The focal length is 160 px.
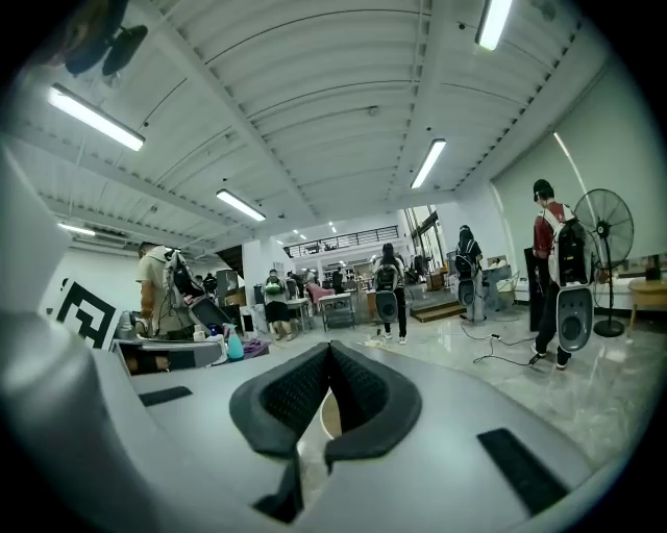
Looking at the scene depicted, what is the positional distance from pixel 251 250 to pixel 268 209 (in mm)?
1502

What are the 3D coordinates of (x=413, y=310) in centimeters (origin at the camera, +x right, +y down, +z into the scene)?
(172.7, 104.3, 306.5)

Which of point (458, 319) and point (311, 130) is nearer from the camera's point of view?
point (311, 130)

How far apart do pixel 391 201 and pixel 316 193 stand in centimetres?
189.1

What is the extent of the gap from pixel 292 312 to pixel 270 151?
326.4cm

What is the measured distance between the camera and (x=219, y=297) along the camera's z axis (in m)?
4.13

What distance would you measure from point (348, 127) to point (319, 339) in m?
3.37

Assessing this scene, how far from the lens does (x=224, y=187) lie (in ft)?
6.90

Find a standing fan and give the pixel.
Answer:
(604, 245)

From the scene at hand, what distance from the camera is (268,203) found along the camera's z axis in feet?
9.53

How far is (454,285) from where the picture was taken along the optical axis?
3.16 m

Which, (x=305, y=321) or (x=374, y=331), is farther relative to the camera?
(x=305, y=321)

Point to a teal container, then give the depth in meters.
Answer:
(235,347), 0.696 meters

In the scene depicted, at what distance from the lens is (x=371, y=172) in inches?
96.42

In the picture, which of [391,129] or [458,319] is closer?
[391,129]

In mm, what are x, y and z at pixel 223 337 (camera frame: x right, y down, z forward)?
(-585, 406, 692)

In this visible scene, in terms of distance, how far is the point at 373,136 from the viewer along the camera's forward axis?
1.69 meters

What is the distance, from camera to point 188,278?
114.2cm

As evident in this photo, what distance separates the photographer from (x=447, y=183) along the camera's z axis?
291.0cm
